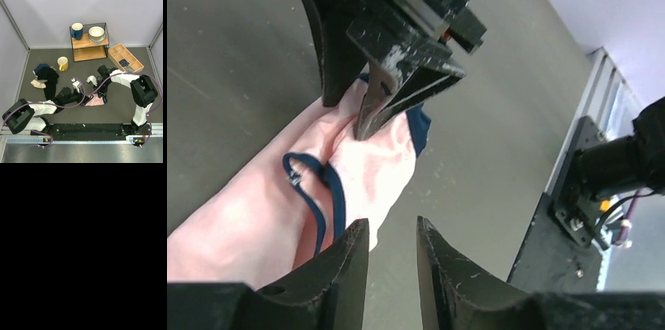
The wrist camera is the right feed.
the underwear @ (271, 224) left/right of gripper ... left
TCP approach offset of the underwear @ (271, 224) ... 2.3 centimetres
